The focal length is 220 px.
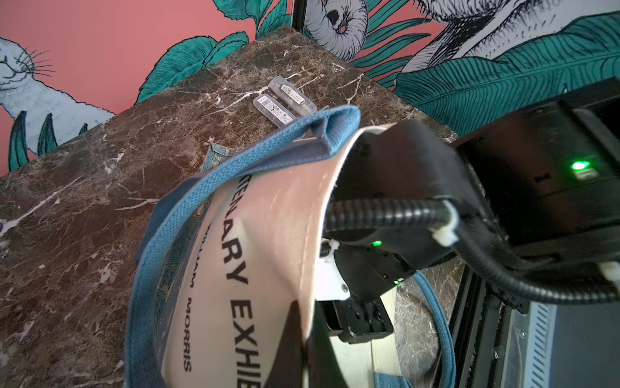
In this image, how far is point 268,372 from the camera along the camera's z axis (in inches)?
3.45

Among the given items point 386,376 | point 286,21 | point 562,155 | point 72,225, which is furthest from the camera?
point 286,21

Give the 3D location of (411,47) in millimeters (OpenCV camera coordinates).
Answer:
(292, -358, 590)

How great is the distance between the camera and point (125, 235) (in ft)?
1.129

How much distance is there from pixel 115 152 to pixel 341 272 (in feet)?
1.522

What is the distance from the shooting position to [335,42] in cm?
71.9

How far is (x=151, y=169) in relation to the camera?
0.401m

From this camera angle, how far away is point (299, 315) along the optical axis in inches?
3.14

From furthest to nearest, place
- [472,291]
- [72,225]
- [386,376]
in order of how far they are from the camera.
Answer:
[472,291], [72,225], [386,376]

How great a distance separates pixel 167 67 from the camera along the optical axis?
0.490m

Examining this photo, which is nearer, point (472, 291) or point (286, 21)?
point (472, 291)

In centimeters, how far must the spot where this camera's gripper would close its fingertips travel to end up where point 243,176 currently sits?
7.0

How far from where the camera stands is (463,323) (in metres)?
0.368

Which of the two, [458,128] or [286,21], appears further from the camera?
[286,21]

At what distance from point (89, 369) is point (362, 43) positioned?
2.837ft

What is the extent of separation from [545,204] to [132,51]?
23.90 inches

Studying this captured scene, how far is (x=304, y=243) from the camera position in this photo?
0.085 meters

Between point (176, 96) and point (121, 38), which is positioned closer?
point (121, 38)

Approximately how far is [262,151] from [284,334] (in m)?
0.075

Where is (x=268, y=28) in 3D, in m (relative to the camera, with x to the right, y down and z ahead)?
(-0.110, -0.450, 0.657)

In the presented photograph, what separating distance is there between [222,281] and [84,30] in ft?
1.620

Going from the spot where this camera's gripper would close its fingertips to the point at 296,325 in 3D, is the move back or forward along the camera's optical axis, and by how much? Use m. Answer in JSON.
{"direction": "back", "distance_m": 0.018}

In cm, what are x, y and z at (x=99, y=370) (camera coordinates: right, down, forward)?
(-25.6, 21.2, 27.0)

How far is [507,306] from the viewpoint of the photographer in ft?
1.277

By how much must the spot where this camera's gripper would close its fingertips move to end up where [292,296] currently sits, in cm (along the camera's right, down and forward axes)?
(-0.5, -0.9, -0.6)

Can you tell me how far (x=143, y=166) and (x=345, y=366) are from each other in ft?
1.493

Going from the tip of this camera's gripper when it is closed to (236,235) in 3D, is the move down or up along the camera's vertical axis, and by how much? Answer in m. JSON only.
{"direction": "up", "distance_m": 0.029}
